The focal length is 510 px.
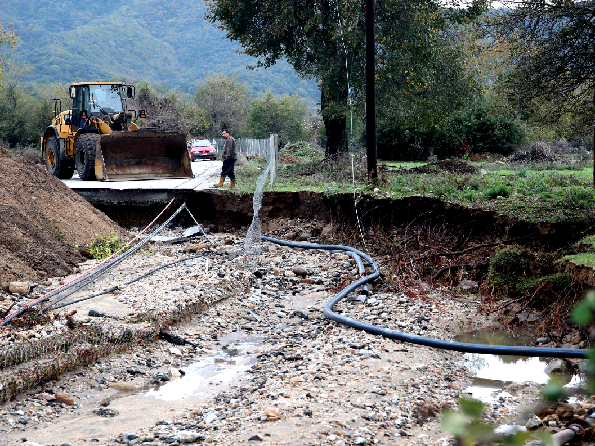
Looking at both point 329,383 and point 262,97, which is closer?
point 329,383

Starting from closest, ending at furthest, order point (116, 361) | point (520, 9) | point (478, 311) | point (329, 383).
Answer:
point (329, 383), point (116, 361), point (478, 311), point (520, 9)

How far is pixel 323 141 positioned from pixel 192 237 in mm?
33938

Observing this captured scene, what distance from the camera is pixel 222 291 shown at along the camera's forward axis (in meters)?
7.78

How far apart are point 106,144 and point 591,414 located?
14454 mm

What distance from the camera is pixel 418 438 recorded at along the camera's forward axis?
3641 mm

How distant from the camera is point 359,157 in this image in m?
16.2

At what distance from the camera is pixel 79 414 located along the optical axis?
4.50 metres

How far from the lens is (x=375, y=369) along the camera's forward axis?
4767 millimetres

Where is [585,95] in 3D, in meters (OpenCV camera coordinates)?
(4.39, -1.95, 7.62)

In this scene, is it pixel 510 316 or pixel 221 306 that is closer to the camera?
pixel 510 316

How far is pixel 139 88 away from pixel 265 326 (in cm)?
5066

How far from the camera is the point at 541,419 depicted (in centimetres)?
371

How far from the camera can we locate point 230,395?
15.4ft

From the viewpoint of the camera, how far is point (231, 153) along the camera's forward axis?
552 inches

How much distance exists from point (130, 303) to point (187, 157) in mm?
10244

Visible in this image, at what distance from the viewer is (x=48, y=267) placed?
8344 millimetres

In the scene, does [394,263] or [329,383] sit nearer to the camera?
[329,383]

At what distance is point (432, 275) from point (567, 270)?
7.31 feet

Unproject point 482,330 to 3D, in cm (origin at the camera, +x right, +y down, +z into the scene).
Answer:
(224, 131, 608)

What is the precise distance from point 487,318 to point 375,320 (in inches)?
56.9

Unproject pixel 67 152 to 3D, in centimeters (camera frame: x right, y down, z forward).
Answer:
(-777, -240, 1724)

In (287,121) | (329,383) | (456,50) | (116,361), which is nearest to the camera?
(329,383)
